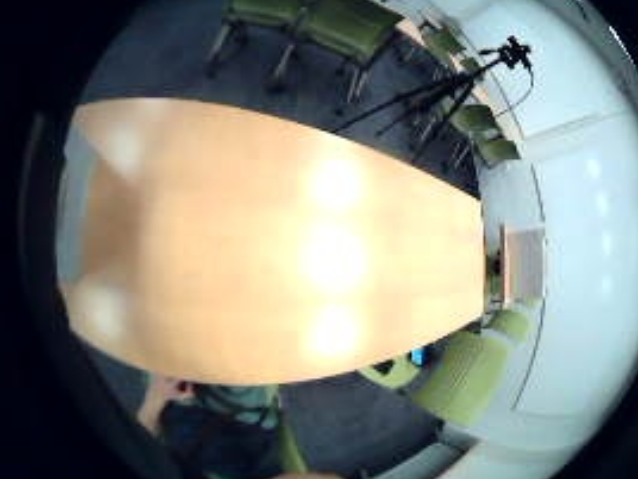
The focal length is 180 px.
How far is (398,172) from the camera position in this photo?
15.11 inches

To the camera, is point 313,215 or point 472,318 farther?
point 472,318

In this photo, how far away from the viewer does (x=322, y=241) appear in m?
0.301

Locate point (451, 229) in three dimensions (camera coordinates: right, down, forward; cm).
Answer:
(38.0, -3.0, 43.5)

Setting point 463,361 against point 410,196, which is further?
point 463,361

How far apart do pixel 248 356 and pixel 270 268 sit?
0.143 m

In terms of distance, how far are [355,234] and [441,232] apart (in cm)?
27.8

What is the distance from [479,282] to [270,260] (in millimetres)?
728

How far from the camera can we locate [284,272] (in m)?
0.275

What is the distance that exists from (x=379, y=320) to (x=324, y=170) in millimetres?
308

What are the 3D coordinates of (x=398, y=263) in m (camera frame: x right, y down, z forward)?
(0.167, 0.050, 0.352)

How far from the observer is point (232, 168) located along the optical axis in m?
0.263

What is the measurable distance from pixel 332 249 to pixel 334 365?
212 millimetres

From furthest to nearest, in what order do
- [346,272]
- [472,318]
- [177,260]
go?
[472,318]
[346,272]
[177,260]

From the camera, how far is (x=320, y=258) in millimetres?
297

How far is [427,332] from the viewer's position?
14.45 inches

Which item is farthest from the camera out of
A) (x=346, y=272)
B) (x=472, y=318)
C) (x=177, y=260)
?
(x=472, y=318)

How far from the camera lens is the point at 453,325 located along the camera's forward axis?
0.414m

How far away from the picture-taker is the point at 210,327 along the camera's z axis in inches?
8.91

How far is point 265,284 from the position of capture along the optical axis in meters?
0.263

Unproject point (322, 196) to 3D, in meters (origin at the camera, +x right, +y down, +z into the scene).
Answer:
(0.005, -0.075, 0.311)

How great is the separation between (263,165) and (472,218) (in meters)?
0.686

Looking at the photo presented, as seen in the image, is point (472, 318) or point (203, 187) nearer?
point (203, 187)
